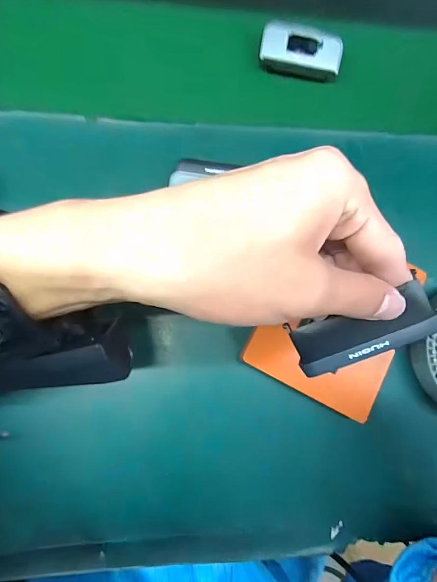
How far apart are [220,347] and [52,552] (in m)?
0.196

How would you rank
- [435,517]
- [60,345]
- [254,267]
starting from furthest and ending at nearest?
[435,517]
[60,345]
[254,267]

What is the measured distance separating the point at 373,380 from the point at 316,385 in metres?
0.046

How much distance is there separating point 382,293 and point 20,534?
0.301 meters

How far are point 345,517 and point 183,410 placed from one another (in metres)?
0.159

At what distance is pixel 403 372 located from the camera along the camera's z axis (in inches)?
11.27

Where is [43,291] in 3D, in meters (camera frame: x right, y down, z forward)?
(-0.061, 0.000, 0.114)

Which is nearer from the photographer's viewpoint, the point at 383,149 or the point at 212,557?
the point at 212,557

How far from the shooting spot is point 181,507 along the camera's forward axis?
0.834 ft

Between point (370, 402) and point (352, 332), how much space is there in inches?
5.07

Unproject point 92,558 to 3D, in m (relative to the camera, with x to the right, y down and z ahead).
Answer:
(-0.095, 0.200, 0.244)

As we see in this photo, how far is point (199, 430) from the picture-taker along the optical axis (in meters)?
0.269

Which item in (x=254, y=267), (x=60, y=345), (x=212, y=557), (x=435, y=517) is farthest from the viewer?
(x=435, y=517)

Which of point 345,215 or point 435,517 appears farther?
point 435,517

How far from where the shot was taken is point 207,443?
10.50 inches

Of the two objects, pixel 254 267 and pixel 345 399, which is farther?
pixel 345 399

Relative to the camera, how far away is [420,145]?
0.303 metres

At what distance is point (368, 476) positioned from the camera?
27.9cm

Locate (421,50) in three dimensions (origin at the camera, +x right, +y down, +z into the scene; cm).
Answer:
(22.4, -26.6, 36.0)

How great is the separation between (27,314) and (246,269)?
0.274 feet

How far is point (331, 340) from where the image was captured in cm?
16.9

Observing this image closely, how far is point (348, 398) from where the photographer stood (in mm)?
258

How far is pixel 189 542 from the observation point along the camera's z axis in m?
0.248
